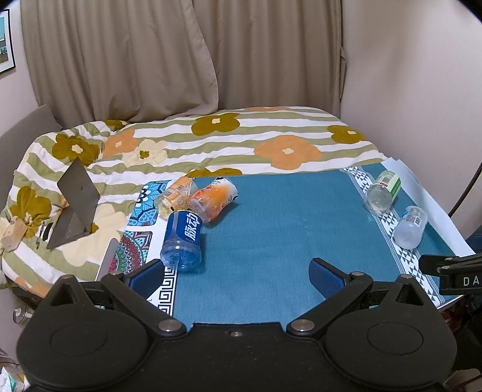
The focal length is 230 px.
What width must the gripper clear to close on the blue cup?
5.7 centimetres
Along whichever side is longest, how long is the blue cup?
10.0 centimetres
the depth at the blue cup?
32.2 centimetres
